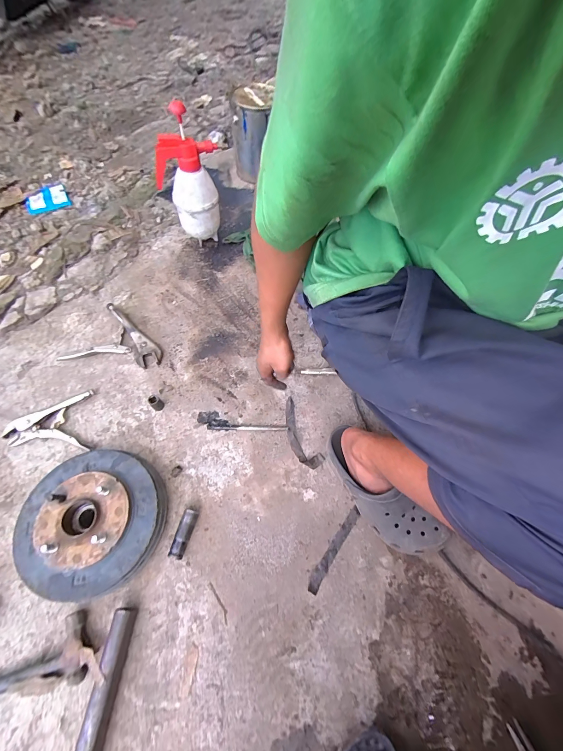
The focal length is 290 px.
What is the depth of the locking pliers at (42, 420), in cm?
60.5
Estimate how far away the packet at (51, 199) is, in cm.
104.3
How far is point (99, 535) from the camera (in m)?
0.47
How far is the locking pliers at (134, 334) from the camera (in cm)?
68.8
